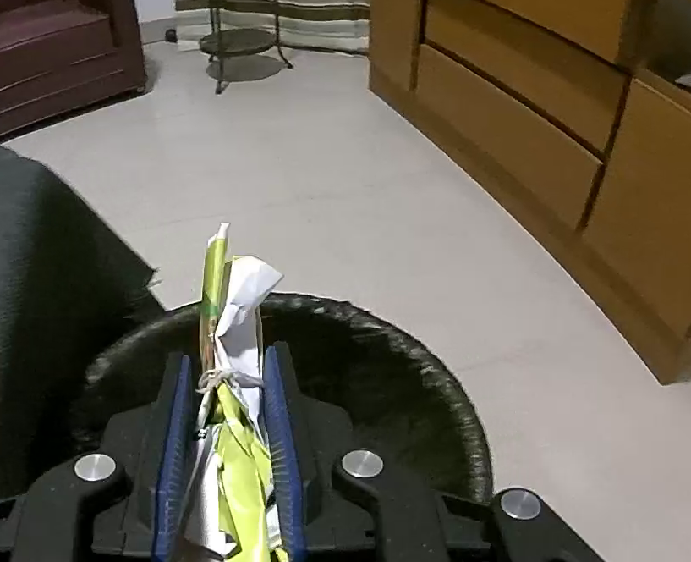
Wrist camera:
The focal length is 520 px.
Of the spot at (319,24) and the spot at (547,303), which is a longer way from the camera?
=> The spot at (319,24).
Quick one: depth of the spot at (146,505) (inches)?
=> I'd say 2.6 inches.
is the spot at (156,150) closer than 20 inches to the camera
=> No
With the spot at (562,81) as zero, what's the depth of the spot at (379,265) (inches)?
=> By about 7.1 inches.
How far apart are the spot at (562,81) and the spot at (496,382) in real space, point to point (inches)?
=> That's roughly 22.2 inches.
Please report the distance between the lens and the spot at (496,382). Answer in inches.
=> Close to 33.7 inches.
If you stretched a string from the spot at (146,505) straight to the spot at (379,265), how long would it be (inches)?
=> About 39.6 inches, straight-line.
